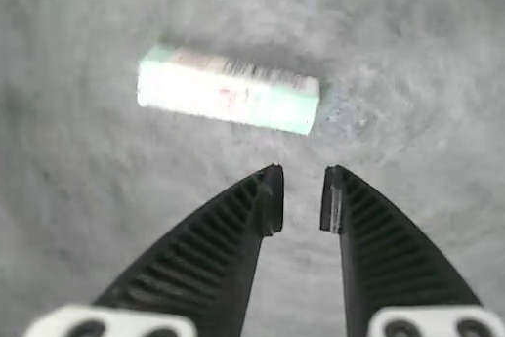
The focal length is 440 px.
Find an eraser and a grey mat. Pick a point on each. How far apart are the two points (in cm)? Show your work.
Eraser: at (227, 90), depth ≈ 14.5 cm
Grey mat: at (465, 20), depth ≈ 14.8 cm
Offset in the image plane ≈ 8.3 cm
Depth offset = 14.8 − 14.5 = 0.3 cm
Total distance = √(offset in the image plane² + depth offset²) = √(8.3² + 0.3²) = 8.3 cm
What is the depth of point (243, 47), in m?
0.151
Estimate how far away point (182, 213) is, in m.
0.185
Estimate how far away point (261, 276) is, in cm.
20.4
